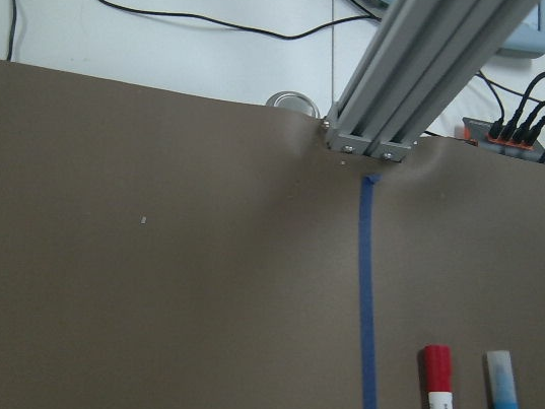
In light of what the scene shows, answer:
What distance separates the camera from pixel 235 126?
0.37 meters

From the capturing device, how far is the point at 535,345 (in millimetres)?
351

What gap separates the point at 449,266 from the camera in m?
0.36

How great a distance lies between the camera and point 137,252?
12.45 inches

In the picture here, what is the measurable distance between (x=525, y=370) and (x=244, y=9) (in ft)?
1.57

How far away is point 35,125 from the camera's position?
0.34 m

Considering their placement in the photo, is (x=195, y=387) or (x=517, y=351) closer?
(x=195, y=387)

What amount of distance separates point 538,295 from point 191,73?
39.8 centimetres

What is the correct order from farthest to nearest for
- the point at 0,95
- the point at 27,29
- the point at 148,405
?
1. the point at 27,29
2. the point at 0,95
3. the point at 148,405

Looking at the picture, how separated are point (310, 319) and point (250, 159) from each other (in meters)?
0.13

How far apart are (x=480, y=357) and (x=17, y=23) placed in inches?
21.00

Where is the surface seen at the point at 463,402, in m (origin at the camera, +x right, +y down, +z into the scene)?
(0.133, 0.138, 0.320)

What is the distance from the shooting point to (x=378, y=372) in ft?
1.04

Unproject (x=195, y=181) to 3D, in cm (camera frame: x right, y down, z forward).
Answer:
(-5.6, -1.7, 34.7)

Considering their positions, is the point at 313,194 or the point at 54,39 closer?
the point at 313,194

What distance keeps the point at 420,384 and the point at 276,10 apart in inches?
17.98

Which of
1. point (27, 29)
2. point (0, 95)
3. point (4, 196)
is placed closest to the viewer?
point (4, 196)

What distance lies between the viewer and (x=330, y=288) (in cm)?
33.4

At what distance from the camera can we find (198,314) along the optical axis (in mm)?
308

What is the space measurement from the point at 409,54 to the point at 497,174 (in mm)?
184

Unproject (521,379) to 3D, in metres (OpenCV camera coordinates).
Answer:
(0.183, 0.129, 0.337)

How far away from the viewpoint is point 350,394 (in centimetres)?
30.7

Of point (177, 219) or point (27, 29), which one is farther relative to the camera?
point (27, 29)
